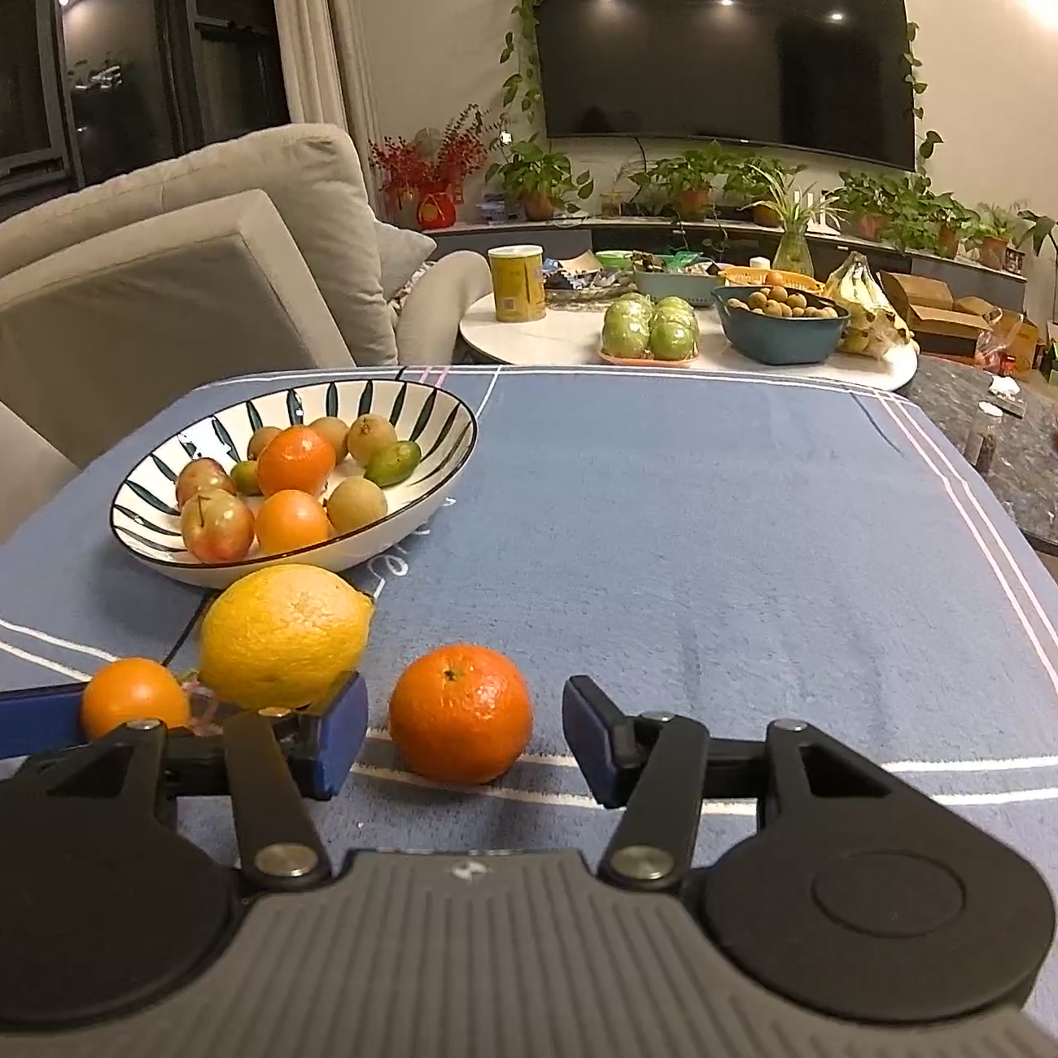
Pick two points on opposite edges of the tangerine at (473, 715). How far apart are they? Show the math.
True span ≈ 3.6 cm
Opposite edges: (388, 715), (533, 715)
Span in the image = 533 − 388 = 145 px
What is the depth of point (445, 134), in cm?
212.8
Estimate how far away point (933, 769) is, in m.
0.14
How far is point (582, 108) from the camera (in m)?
1.97
